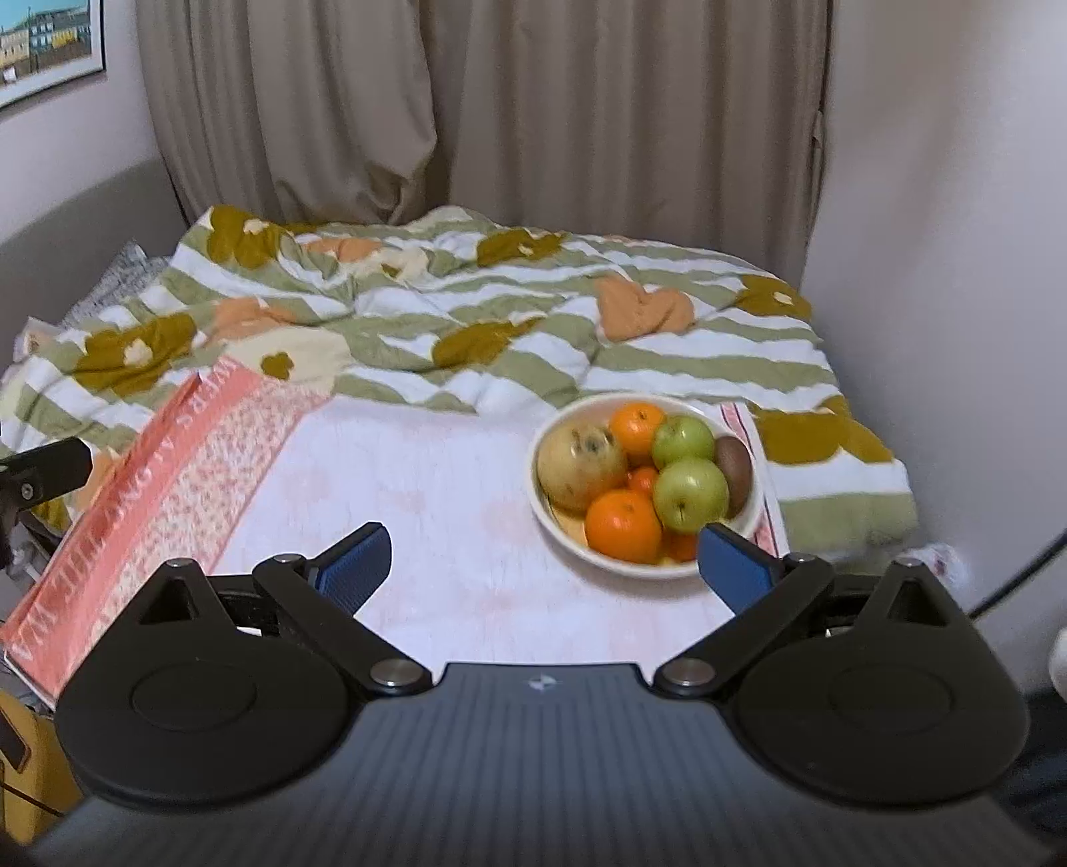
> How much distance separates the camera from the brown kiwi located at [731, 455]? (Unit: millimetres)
Approximately 387 mm.
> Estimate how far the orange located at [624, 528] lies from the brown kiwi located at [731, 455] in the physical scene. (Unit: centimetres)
Approximately 11.6 cm.
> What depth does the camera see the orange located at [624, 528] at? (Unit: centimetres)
Approximately 34.4 cm.
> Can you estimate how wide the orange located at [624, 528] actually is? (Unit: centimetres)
Approximately 5.7 cm.
